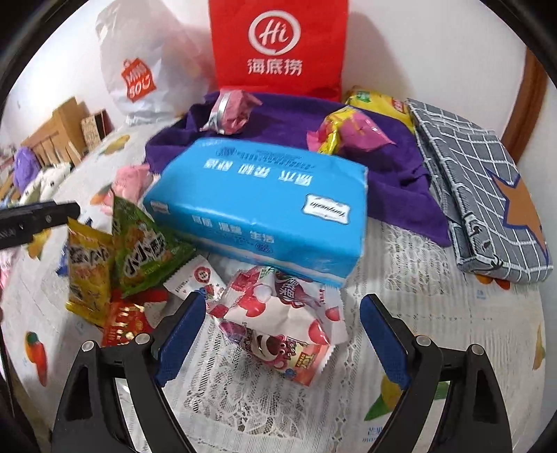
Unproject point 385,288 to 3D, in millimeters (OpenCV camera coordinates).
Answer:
(82, 41, 154)

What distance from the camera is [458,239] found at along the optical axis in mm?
169

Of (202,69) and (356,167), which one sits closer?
(356,167)

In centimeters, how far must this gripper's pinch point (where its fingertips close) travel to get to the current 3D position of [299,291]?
1.1

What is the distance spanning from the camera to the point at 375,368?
0.386 ft

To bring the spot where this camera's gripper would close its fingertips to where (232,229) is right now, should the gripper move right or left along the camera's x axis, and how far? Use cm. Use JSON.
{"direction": "left", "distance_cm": 3.1}

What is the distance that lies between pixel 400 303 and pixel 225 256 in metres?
0.15

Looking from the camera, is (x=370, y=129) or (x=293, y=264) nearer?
(x=293, y=264)

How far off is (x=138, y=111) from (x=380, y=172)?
1.565 ft

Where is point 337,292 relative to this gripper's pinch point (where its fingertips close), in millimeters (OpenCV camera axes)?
(38, 2, 16)

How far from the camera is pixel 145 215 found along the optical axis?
13.4 centimetres

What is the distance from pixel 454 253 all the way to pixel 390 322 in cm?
16.5

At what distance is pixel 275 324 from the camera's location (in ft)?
0.35

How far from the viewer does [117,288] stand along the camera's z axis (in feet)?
0.43

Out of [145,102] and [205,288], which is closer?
[205,288]

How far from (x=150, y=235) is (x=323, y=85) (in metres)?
0.33

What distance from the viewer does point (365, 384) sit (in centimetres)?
11.1

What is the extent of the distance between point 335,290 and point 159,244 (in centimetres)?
13.4

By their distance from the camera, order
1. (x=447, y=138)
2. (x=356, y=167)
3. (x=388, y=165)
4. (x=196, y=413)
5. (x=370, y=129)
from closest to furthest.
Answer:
(x=196, y=413)
(x=356, y=167)
(x=370, y=129)
(x=388, y=165)
(x=447, y=138)

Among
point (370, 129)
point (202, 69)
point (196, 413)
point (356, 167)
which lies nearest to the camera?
point (196, 413)

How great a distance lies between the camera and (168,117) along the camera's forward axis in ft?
1.15

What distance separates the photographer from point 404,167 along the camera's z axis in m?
0.21

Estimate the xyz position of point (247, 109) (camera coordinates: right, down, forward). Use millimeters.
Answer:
(-49, -178, 260)

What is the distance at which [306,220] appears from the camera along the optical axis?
11.9 cm

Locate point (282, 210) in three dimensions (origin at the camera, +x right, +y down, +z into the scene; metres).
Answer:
(0.000, -0.015, 0.122)

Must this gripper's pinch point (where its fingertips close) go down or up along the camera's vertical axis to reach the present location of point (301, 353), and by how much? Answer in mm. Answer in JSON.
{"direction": "down", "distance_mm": 31}

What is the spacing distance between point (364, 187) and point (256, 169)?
0.07 metres
